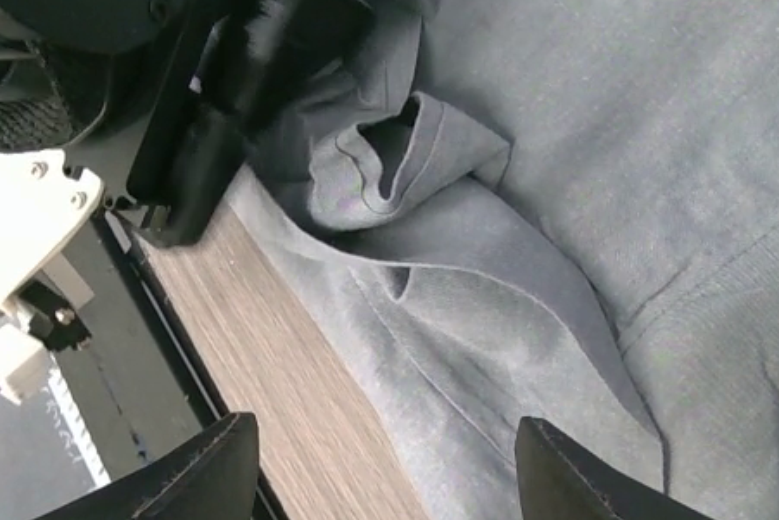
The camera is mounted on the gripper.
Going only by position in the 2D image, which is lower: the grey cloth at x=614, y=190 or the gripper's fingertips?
the gripper's fingertips

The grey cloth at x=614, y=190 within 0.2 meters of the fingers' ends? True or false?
true

